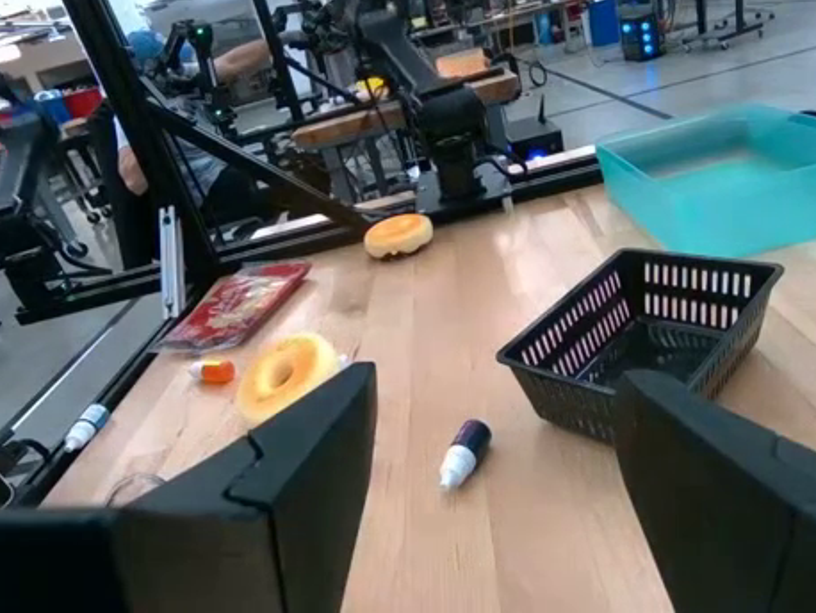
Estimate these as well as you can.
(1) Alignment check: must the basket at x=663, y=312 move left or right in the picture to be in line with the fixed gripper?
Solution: Left
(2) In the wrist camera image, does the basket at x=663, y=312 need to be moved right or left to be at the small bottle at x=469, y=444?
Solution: Left
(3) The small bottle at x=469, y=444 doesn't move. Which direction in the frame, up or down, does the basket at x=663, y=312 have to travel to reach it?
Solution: Down
